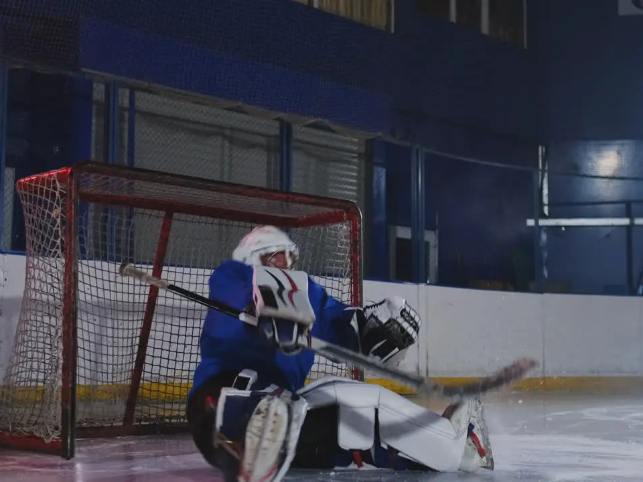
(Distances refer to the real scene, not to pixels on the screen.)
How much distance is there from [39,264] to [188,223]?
5.92ft

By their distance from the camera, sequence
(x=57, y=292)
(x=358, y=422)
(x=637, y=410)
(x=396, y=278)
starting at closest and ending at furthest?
(x=358, y=422)
(x=57, y=292)
(x=637, y=410)
(x=396, y=278)

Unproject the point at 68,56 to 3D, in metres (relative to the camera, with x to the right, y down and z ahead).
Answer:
(-1.99, -1.45, 7.44)

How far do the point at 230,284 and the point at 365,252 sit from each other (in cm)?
682

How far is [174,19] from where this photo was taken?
848 centimetres

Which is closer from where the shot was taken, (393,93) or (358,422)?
(358,422)

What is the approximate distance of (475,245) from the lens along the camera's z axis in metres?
10.9

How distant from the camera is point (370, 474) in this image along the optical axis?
3.17 metres

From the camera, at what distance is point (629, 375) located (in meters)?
9.08

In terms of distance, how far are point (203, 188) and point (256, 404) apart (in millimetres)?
1491

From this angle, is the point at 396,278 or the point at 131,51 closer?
the point at 131,51

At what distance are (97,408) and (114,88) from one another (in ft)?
10.0

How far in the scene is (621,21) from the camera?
11932 mm

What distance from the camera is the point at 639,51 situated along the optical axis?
39.1 feet

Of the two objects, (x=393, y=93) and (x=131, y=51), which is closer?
(x=131, y=51)

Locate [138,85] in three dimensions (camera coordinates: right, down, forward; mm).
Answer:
(-1468, -1254, 7593)

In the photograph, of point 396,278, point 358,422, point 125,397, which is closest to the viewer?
point 358,422

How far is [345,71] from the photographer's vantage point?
32.0 ft

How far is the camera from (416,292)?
7944 millimetres

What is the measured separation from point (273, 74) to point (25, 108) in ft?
7.25

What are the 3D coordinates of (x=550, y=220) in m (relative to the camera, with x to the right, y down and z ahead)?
(2.82, -0.25, 11.43)

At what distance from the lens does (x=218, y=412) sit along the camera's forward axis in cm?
280

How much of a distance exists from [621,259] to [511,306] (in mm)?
2943
